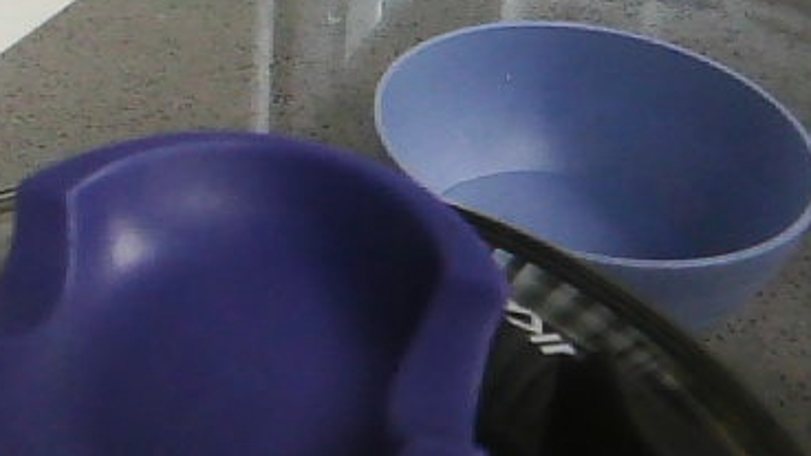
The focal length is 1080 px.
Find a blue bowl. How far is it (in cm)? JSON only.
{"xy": [613, 144], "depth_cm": 44.1}
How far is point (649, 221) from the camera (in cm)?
42.3
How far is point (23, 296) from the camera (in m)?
0.112
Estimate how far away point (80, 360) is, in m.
0.108
